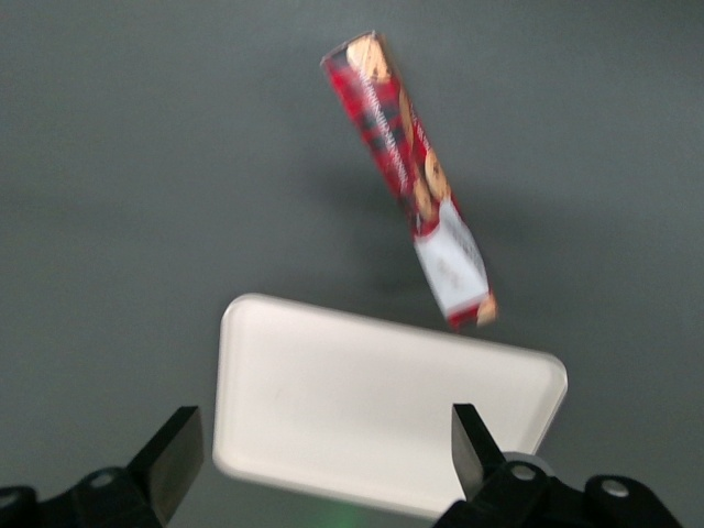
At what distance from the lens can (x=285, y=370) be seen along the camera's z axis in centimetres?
47.5

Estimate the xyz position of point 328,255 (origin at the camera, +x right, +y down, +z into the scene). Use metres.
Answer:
(-0.026, -0.014, 0.419)

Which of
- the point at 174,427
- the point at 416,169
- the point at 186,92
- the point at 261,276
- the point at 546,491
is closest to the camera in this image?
the point at 546,491

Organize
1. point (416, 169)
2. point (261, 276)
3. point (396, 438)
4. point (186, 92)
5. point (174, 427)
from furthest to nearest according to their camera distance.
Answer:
point (396, 438) > point (261, 276) > point (186, 92) > point (416, 169) > point (174, 427)

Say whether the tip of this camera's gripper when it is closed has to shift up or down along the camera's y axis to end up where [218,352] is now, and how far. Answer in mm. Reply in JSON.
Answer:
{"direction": "down", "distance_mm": 40}

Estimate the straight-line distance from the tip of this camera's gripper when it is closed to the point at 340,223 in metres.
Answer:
0.26

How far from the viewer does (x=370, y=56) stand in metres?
0.31

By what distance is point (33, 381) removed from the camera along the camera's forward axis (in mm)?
509

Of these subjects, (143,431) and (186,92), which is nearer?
(186,92)

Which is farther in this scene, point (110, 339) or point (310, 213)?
point (110, 339)

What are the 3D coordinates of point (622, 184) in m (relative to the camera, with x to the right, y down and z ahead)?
(0.233, -0.075, 0.371)

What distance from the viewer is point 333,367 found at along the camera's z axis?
469 millimetres

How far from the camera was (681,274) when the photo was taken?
397 mm

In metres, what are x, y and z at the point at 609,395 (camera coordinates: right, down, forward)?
(0.274, 0.135, 0.455)

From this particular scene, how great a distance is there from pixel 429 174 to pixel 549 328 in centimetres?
20.9

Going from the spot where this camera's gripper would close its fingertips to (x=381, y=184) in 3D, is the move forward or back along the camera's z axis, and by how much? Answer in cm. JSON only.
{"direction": "forward", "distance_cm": 22.2}

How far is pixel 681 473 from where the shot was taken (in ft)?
1.60

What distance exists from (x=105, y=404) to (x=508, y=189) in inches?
20.37

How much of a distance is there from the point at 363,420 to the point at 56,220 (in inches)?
15.30

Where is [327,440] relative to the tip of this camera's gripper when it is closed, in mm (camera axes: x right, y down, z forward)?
(-21, 153, 347)

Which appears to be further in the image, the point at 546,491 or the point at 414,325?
the point at 414,325

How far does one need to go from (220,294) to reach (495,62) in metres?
0.34

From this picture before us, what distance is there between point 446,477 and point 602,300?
28.0cm

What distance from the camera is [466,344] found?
0.45 meters

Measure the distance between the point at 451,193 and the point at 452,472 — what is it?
34.3cm

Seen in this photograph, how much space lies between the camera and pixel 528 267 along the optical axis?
0.41 m

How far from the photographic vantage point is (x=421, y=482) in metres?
0.53
